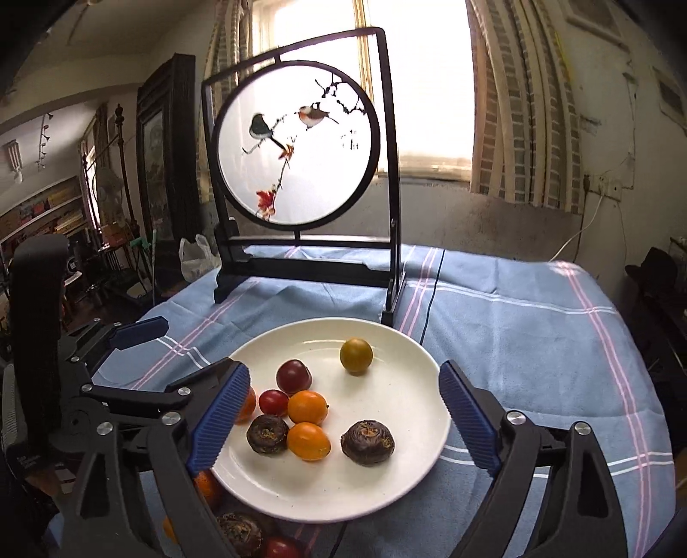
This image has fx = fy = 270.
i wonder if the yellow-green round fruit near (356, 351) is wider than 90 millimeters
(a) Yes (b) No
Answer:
(b) No
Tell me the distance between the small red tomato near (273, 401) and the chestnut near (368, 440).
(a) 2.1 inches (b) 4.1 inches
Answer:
(b) 4.1 inches
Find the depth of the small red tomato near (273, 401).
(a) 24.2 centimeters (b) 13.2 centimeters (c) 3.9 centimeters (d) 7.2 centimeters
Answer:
(a) 24.2 centimeters
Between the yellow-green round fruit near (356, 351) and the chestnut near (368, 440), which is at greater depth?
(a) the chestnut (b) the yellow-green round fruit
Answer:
(b) the yellow-green round fruit
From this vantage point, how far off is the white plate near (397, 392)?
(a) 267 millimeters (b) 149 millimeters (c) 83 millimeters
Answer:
(a) 267 millimeters
